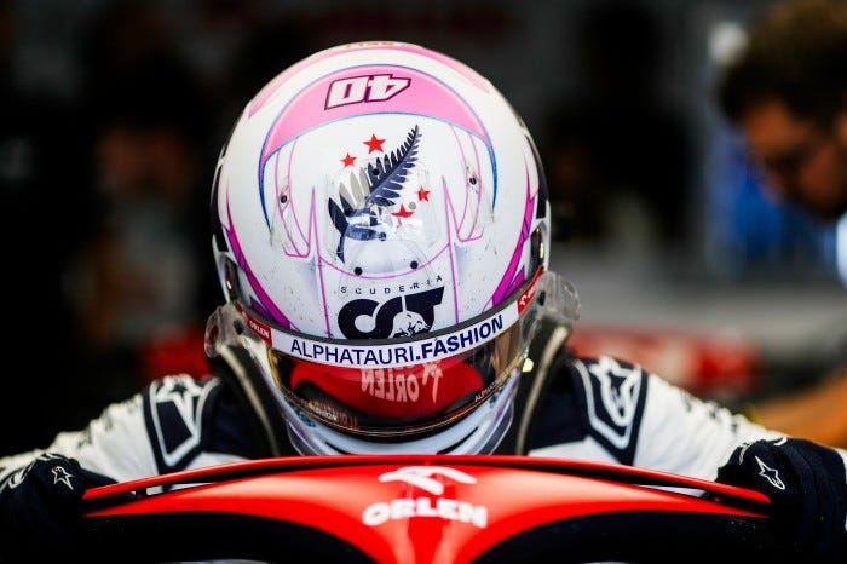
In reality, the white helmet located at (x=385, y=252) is 0.25 meters wide.
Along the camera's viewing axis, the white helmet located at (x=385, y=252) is 1.56 meters out.
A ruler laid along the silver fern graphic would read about 0.11 meters.
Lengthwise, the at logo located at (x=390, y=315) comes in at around 0.08 meters.
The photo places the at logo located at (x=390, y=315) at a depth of 1.56 meters.
